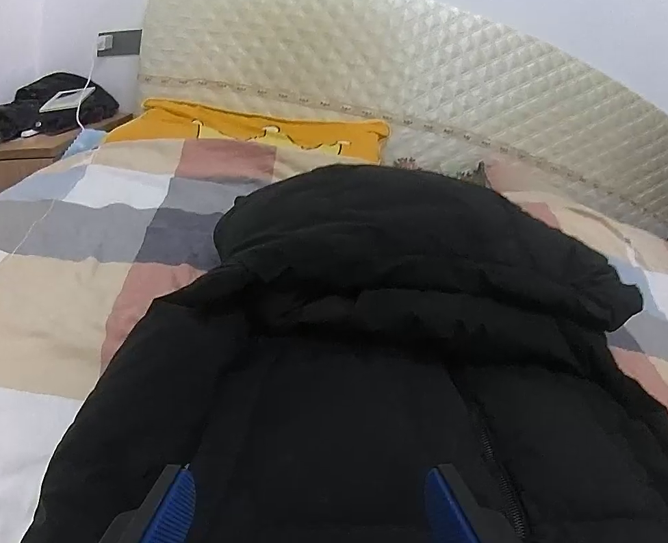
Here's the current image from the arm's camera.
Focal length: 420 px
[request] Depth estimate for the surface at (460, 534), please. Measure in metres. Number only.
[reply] 0.079
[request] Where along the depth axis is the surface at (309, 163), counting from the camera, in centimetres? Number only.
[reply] 77.3
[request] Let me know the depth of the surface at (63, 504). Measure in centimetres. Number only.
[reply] 15.6
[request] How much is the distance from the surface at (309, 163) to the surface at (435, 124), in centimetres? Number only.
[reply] 46.3
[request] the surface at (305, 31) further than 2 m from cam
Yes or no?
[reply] No
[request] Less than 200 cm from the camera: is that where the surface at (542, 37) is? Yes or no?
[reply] Yes
